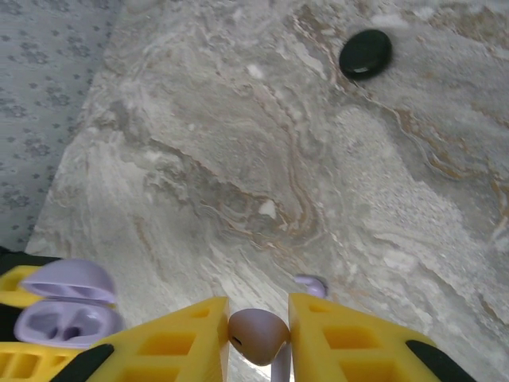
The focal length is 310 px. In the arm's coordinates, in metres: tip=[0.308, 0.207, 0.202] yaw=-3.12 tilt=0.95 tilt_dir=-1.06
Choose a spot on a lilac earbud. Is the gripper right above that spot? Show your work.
Lilac earbud: pixel (316, 288)
Going straight down, the gripper lands at: (259, 309)
Error right in the picture ≈ -0.056 m, ignoring height (the point only appears right of the landing spot because of the viewpoint)
Error up in the picture ≈ 0.015 m
Picture right, in the arm's axes = (cos(yaw), sin(yaw)) = (cos(-3.12), sin(-3.12)) = (-1.000, -0.022)
Picture up, in the arm's axes = (-sin(yaw), cos(yaw)) = (0.022, -1.000)
Move = error right · picture right + error up · picture up = -0.056 · (-1.000, -0.022) + 0.015 · (0.022, -1.000) = (0.056, -0.014) m
Target = tip + move = (0.308, 0.207) + (0.056, -0.014) = (0.364, 0.193) m
Length of the move = √(0.056² + (-0.014)²) = 0.058 m
Lined up (within 0.02 m)? 0.058 ≥ 0.02, so no
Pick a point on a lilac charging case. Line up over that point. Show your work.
Lilac charging case: pixel (75, 317)
Going straight down, the gripper lands at: (259, 309)
Error right in the picture ≈ -0.112 m
Error up in the picture ≈ -0.004 m
Picture right, in the arm's axes = (cos(yaw), sin(yaw)) = (cos(-3.12), sin(-3.12)) = (-1.000, -0.022)
Picture up, in the arm's axes = (-sin(yaw), cos(yaw)) = (0.022, -1.000)
Move = error right · picture right + error up · picture up = -0.112 · (-1.000, -0.022) + (-0.004) · (0.022, -1.000) = (0.112, 0.006) m
Target = tip + move = (0.308, 0.207) + (0.112, 0.006) = (0.420, 0.213) m
Length of the move = √(0.112² + 0.006²) = 0.112 m
Lined up before the move (within 0.02 m)? 0.112 ≥ 0.02, so no
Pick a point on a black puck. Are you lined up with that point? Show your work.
Black puck: pixel (364, 56)
Going straight down, the gripper lands at: (259, 309)
Error right in the picture ≈ 0.018 m
Error up in the picture ≈ 0.217 m
Picture right, in the arm's axes = (cos(yaw), sin(yaw)) = (cos(-3.12), sin(-3.12)) = (-1.000, -0.022)
Picture up, in the arm's axes = (-sin(yaw), cos(yaw)) = (0.022, -1.000)
Move = error right · picture right + error up · picture up = 0.018 · (-1.000, -0.022) + 0.217 · (0.022, -1.000) = (-0.013, -0.217) m
Target = tip + move = (0.308, 0.207) + (-0.013, -0.217) = (0.295, -0.010) m
Length of the move = √((-0.013)² + (-0.217)²) = 0.217 m
Lined up (within 0.02 m)? 0.217 ≥ 0.02, so no
